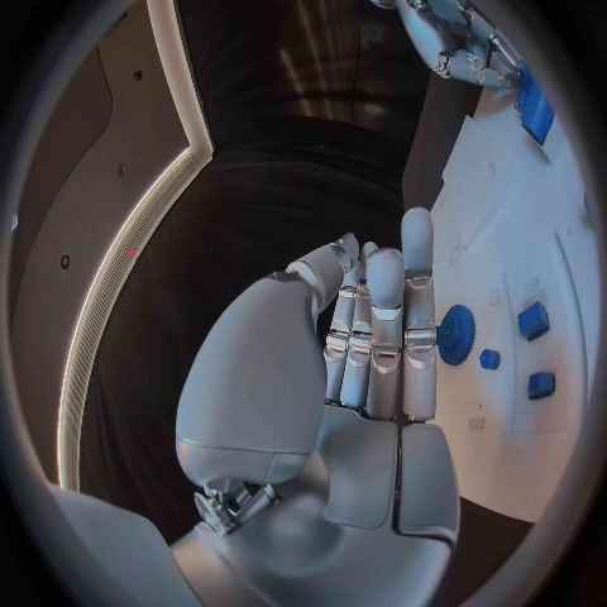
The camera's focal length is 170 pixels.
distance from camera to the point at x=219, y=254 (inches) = 34.9
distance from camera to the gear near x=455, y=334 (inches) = 5.9
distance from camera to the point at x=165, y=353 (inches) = 27.8
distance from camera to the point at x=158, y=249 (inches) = 41.3
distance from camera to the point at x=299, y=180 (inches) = 39.0
